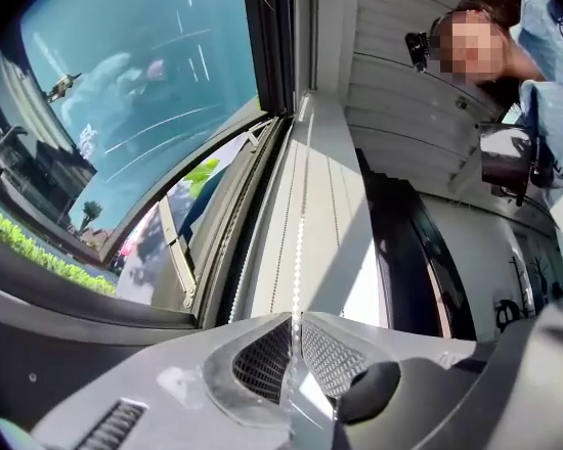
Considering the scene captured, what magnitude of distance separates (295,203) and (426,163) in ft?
7.56

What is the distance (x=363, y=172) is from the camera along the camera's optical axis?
529 millimetres

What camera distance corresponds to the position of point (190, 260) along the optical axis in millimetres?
294

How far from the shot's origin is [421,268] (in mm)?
399

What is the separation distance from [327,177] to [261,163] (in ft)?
0.62

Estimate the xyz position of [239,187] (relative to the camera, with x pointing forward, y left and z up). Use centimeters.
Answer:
(33.1, 9.2, 8.1)

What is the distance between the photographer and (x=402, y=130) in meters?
1.34

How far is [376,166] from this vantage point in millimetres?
1781

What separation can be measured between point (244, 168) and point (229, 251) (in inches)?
8.75

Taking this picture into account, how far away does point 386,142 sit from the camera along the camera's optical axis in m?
1.52

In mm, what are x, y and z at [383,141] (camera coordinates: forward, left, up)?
(1521, -1186, 1027)

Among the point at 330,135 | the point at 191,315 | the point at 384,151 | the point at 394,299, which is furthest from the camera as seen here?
the point at 384,151

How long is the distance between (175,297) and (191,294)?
55 millimetres

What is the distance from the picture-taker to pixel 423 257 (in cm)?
42.0

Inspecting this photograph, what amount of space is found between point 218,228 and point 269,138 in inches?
13.27

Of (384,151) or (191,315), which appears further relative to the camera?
(384,151)

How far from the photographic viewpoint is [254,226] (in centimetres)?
31.8

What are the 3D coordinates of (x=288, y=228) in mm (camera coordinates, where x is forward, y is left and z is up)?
(344, -15, -8)

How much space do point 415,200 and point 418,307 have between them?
48.6 centimetres

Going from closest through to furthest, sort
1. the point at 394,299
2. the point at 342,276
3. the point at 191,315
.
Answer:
the point at 191,315, the point at 342,276, the point at 394,299

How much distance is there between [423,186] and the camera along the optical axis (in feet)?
5.71

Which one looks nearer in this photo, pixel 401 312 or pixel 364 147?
pixel 401 312

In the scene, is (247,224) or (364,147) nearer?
(247,224)
